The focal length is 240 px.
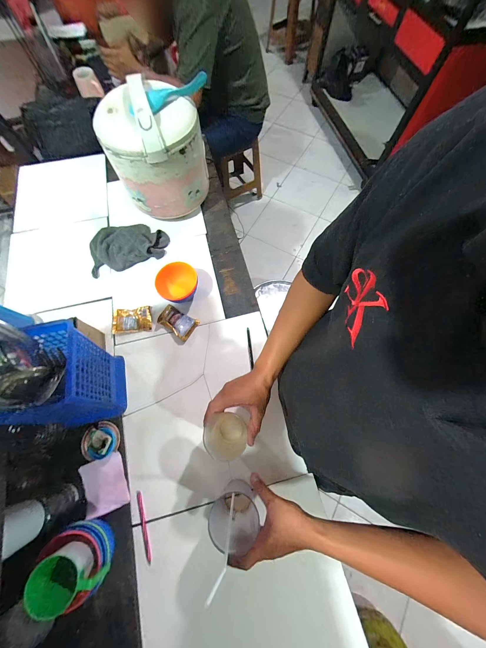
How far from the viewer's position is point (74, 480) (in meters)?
0.488

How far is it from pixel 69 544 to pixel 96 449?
149 millimetres

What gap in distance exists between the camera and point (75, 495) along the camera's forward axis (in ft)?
1.561

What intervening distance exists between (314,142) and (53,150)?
210.8 centimetres

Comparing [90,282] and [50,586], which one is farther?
[90,282]

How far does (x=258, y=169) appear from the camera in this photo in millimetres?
1934

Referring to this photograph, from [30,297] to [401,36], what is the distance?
2369 millimetres

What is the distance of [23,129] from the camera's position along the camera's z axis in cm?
84.3

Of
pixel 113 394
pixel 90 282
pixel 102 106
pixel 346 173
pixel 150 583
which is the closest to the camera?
pixel 113 394

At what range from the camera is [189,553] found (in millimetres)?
478

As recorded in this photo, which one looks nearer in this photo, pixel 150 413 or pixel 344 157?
pixel 150 413

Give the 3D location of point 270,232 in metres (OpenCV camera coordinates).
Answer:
(0.209, -0.700, 1.821)

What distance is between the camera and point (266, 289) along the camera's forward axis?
134.2 cm

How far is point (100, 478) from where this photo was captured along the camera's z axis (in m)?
0.506

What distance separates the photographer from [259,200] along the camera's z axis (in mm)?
2003

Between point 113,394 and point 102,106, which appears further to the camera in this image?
point 102,106

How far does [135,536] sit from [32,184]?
1201 mm

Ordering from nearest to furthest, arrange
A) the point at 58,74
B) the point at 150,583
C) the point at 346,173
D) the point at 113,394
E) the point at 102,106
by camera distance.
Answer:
the point at 113,394 < the point at 150,583 < the point at 102,106 < the point at 58,74 < the point at 346,173

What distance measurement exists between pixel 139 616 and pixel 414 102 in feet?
7.545

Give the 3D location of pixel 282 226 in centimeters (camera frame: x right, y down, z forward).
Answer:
(31.5, -77.9, 188.4)

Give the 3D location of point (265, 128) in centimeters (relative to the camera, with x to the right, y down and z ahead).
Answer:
(21.1, -180.8, 219.2)

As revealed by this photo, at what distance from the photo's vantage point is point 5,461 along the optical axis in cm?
43.1

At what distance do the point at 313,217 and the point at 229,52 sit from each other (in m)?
1.142
